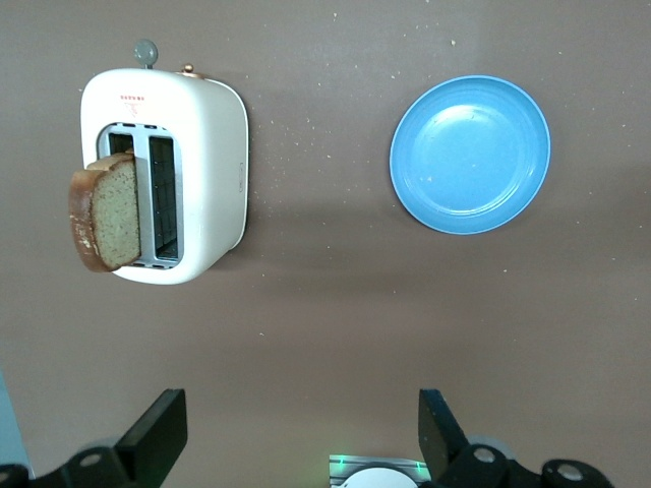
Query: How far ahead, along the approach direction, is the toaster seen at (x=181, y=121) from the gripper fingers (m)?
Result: About 0.226 metres
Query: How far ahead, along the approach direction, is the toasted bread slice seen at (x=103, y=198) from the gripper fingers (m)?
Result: About 0.194 metres
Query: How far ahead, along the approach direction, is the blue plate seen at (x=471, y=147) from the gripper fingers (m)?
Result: About 0.360 metres
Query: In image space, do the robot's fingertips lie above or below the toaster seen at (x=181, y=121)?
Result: Below
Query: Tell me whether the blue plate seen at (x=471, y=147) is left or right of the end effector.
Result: Right
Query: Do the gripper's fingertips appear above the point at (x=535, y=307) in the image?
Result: No
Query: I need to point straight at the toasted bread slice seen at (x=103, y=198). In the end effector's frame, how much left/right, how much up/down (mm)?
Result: Left 192 millimetres, up 90 millimetres
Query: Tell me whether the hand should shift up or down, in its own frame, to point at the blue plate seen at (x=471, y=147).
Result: Up
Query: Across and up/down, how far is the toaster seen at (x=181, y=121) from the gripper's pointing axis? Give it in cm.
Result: Left 13.1 centimetres, up 16.4 centimetres
